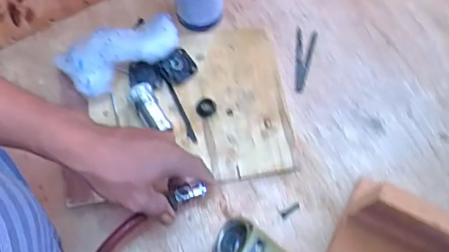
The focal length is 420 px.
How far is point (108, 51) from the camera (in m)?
0.508
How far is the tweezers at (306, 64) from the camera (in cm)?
57.2
